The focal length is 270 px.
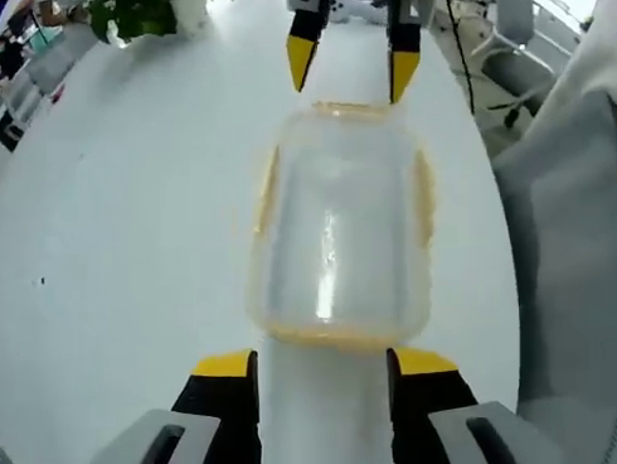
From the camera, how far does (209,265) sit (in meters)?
0.232

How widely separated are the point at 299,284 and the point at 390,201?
0.116m

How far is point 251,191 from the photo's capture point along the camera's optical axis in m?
0.260

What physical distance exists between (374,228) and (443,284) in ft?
0.266

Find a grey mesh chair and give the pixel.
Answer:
(601, 264)

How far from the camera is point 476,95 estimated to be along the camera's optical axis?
1.292 m

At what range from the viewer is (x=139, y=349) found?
0.201 m

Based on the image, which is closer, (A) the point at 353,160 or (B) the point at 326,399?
(B) the point at 326,399

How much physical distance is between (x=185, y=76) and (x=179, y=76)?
0.053 feet

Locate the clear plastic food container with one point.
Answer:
[343,226]

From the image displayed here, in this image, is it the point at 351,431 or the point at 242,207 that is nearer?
the point at 351,431

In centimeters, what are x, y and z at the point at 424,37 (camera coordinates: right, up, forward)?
(22.3, 38.3, 38.6)

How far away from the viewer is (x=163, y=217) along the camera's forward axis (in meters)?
0.255

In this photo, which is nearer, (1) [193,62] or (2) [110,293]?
(2) [110,293]

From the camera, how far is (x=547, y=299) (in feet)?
0.618

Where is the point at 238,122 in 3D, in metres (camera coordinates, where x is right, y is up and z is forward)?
(-0.087, 0.132, 0.300)

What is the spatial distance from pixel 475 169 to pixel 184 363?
1.174ft

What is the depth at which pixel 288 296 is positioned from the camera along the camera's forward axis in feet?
0.712

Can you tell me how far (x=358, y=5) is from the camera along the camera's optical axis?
384 mm

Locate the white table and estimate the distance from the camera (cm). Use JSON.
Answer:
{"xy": [103, 251], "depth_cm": 24.4}
